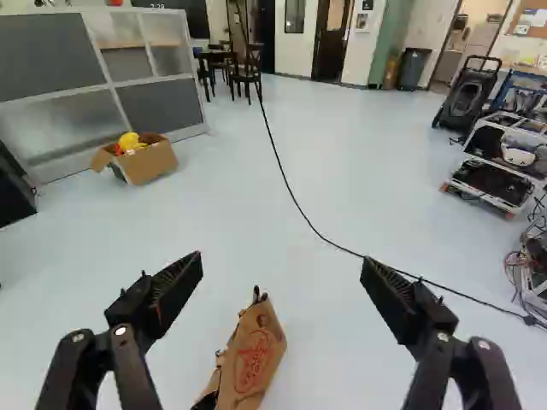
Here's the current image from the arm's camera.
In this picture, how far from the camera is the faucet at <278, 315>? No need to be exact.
faucet not visible

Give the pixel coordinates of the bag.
<255, 354>

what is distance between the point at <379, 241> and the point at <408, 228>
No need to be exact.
approximately 0.3 m

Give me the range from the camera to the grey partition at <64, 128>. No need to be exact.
approximately 1.7 m

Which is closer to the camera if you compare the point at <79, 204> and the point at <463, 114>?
the point at <79, 204>

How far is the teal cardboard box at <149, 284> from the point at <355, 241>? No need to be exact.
not in view

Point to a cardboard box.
<152, 161>

